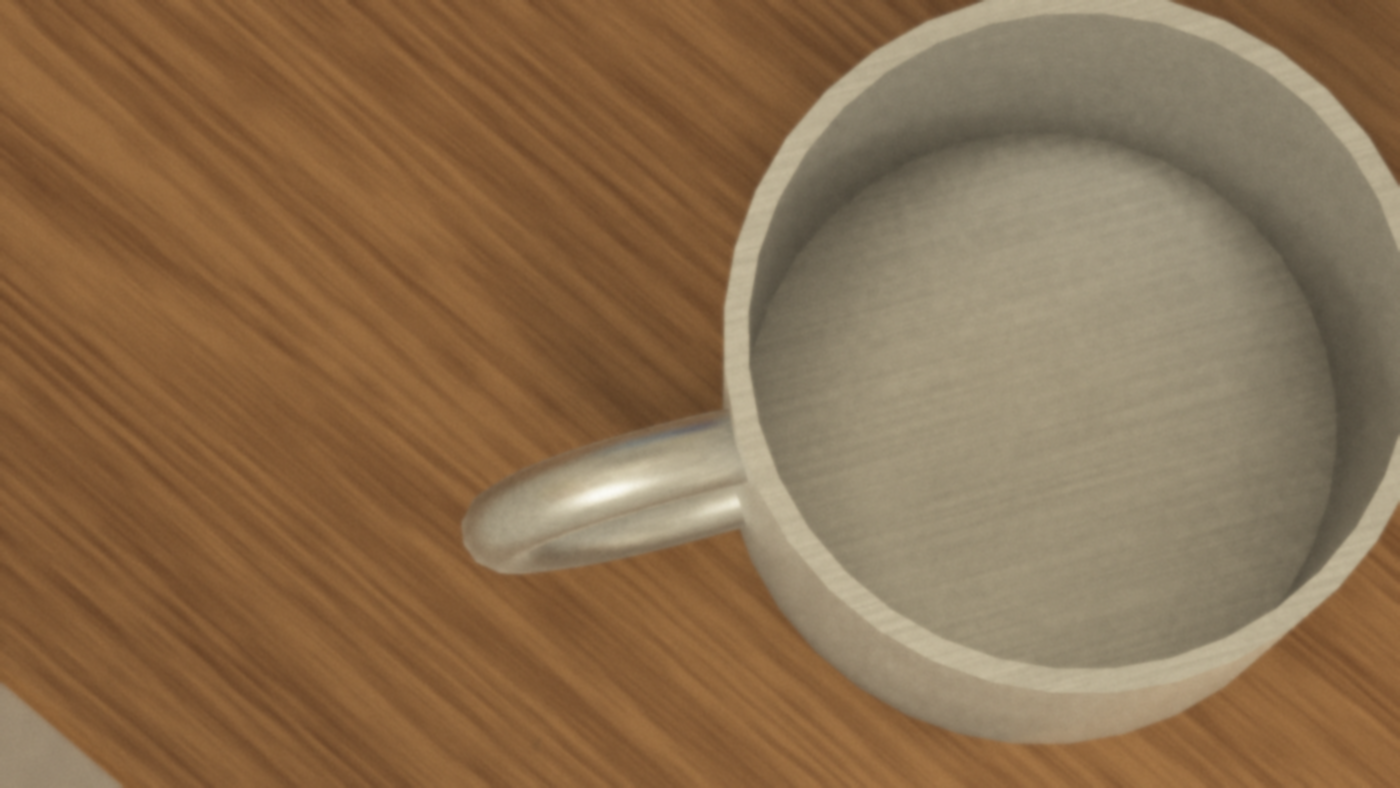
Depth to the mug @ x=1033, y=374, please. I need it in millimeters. Roughly 702 mm.
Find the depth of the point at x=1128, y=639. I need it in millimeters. Around 697 mm.
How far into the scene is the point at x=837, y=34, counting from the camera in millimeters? The camera is 714 mm from the point at x=837, y=34.
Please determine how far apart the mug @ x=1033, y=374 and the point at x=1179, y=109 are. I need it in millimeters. It's about 49 mm.
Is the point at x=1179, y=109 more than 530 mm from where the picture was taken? yes
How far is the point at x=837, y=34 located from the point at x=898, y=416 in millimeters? Roughly 56 mm.
